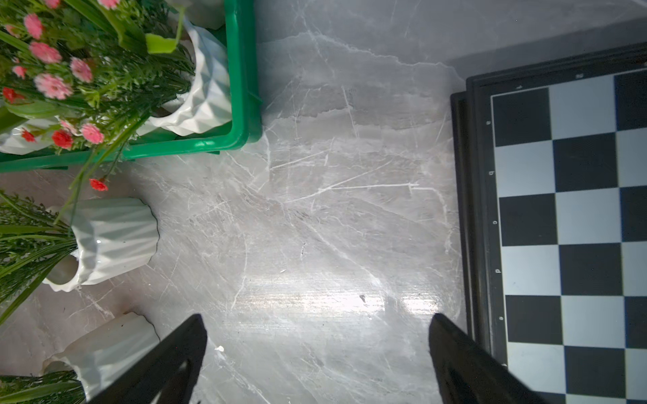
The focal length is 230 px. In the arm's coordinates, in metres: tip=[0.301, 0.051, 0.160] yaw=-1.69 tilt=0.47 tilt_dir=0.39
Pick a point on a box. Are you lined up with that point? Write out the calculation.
Box: at (241, 70)
Where the gripper would land: (352, 241)
Offset right in the image ~ -0.089 m
Offset up in the image ~ 0.145 m
Image right, in the arm's axes = (cos(yaw), sin(yaw)) = (cos(-1.69), sin(-1.69)) = (-0.119, -0.993)
Image up, in the arm's axes = (-sin(yaw), cos(yaw)) = (0.993, -0.119)
Move = offset right * image right + offset up * image up = -0.089 * (-0.119, -0.993) + 0.145 * (0.993, -0.119) = (0.155, 0.071) m
New position = tip + move = (0.301, 0.051) + (0.155, 0.071) = (0.456, 0.122) m
Distance to move = sqrt(0.155**2 + 0.071**2) = 0.170 m
Lined up (within 0.02 m)? 0.170 >= 0.02, so no
